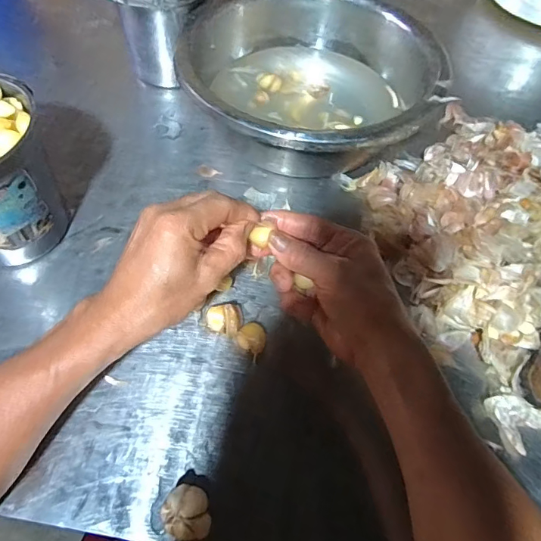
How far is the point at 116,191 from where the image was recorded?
49.2 cm

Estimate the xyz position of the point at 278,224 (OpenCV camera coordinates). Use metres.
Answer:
(0.006, -0.039, 0.368)

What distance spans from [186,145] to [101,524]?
0.409 m

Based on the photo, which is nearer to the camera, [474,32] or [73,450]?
[73,450]

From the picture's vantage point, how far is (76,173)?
0.499 meters

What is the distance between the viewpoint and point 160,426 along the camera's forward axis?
358mm

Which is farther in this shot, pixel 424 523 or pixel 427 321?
pixel 427 321

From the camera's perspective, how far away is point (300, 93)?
56.3 centimetres

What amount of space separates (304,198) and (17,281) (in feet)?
1.043

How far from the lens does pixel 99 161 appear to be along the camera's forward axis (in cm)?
51.3

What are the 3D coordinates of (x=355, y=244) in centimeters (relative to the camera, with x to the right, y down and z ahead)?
(6.7, -2.1, 35.2)

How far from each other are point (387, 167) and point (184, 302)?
31.2 cm

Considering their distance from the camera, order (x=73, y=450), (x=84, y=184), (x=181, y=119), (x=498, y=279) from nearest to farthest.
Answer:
(x=73, y=450)
(x=498, y=279)
(x=84, y=184)
(x=181, y=119)

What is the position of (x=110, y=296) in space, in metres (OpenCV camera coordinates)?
(-0.115, 0.019, 0.307)

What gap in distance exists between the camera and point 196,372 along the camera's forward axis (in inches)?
15.09

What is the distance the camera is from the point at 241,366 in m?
0.388

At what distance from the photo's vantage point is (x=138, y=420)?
359 mm

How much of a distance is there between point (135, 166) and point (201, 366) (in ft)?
0.876

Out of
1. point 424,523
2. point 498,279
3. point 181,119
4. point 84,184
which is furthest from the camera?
point 181,119

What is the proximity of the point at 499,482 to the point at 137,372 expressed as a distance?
11.09 inches

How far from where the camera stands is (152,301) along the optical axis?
0.302 meters

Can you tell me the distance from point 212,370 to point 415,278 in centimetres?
22.1

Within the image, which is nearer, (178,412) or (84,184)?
(178,412)
